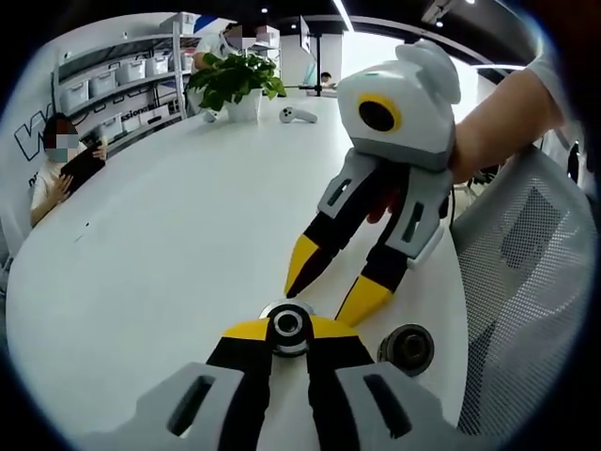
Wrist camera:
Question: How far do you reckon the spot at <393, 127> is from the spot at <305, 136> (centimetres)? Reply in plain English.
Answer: In the real scene, the spot at <393, 127> and the spot at <305, 136> are separated by 43.3 cm, point to point.

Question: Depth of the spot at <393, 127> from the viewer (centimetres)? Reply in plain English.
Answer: The camera is separated from the spot at <393, 127> by 8.6 cm.

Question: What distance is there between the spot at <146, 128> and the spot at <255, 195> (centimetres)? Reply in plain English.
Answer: Taking depth into account, the spot at <146, 128> and the spot at <255, 195> are 210.5 cm apart.

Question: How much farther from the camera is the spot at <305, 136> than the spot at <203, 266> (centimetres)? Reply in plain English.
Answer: How much farther the spot at <305, 136> is than the spot at <203, 266> from the camera: 29.9 cm.

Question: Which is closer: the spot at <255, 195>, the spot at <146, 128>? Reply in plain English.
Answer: Comparing the spot at <255, 195> and the spot at <146, 128>, the smaller distance from the camera belongs to the spot at <255, 195>.

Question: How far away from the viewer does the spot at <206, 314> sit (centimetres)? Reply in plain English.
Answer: The z-distance from the camera to the spot at <206, 314> is 14.1 cm.

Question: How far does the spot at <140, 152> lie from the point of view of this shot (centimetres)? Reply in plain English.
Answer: In this image, the depth of the spot at <140, 152> is roughly 50.6 cm.

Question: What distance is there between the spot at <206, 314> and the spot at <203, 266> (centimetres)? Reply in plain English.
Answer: The spot at <203, 266> lies at a distance from the spot at <206, 314> of about 5.2 cm.

